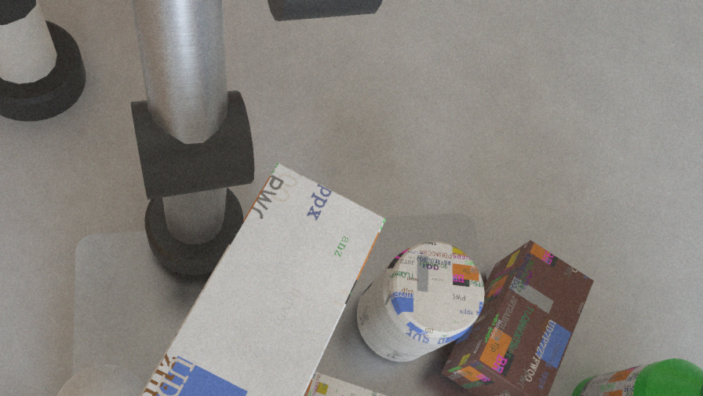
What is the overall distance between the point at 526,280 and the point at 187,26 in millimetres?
340

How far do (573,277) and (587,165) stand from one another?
18.9 centimetres

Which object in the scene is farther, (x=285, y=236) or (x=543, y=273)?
(x=543, y=273)

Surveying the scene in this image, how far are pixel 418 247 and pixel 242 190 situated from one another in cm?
19.0

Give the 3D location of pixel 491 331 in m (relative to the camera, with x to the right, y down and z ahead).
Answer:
(0.111, 0.106, 0.487)

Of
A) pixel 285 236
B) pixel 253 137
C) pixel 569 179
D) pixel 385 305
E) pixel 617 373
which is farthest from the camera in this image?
pixel 569 179

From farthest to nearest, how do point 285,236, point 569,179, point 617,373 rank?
point 569,179 → point 617,373 → point 285,236

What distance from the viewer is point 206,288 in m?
0.27

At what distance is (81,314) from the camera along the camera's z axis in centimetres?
49.5

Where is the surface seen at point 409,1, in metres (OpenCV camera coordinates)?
(0.066, -0.223, 0.702)

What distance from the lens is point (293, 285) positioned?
278 millimetres

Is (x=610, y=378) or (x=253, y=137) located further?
(x=253, y=137)

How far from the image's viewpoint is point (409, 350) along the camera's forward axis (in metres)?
0.48

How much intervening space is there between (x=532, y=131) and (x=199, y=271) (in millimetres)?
381

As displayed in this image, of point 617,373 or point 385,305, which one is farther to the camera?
point 617,373

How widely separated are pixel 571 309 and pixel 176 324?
0.33m

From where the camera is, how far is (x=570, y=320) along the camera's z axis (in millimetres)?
506

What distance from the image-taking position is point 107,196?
53.8 centimetres

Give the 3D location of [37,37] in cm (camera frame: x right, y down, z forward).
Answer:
(-25.0, -12.8, 49.2)

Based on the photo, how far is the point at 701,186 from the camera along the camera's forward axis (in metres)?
0.69

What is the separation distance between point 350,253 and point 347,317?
263mm

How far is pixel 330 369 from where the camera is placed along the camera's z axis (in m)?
0.52

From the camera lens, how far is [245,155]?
0.38m
